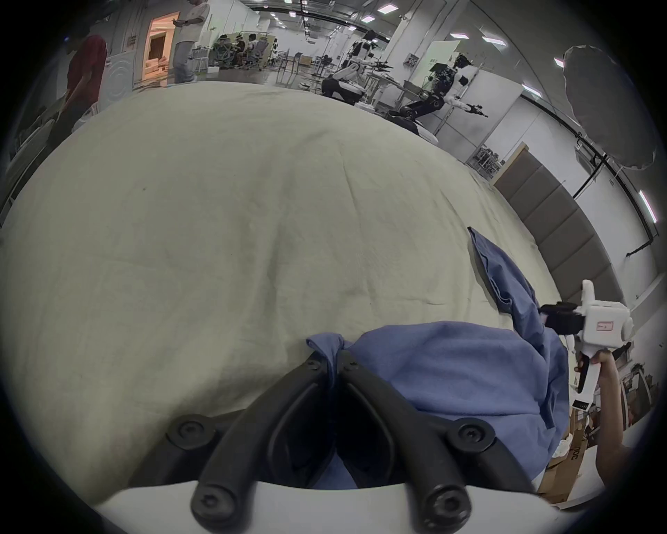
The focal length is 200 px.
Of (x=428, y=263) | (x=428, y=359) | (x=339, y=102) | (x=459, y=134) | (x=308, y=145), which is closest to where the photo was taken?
(x=428, y=359)

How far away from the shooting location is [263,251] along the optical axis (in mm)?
129

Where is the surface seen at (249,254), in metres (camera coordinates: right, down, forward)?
(-0.056, -0.009, 0.124)

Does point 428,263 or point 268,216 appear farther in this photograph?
point 428,263

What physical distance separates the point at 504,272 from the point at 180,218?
38.0 cm

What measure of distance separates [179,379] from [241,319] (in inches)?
1.94

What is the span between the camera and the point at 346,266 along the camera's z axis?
14.7 centimetres

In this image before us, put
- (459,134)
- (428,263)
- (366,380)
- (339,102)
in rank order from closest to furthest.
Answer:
(366,380)
(428,263)
(339,102)
(459,134)

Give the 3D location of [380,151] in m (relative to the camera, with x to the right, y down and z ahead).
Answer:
(0.090, -0.225, 0.331)

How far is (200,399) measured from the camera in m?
0.069

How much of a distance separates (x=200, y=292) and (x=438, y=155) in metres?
0.798

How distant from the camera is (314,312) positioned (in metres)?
0.119

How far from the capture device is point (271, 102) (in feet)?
1.112

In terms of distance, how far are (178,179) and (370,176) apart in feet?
0.748

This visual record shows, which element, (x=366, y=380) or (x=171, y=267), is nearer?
(x=366, y=380)

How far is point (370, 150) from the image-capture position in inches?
12.29

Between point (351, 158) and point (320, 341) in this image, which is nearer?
point (320, 341)

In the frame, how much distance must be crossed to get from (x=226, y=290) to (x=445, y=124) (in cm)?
374.7

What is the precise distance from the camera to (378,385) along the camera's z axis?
0.072 metres

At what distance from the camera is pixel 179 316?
0.086m

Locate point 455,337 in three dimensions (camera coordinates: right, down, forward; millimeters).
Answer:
(102, 58, 140)

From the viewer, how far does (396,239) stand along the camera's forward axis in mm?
188

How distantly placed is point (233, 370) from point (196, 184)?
0.157 meters
